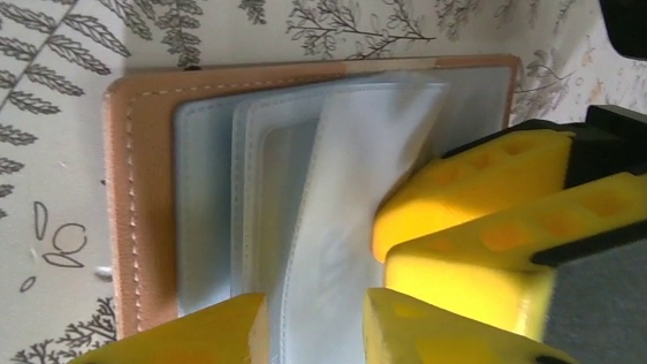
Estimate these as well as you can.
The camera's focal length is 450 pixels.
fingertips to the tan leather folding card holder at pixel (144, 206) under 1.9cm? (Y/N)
N

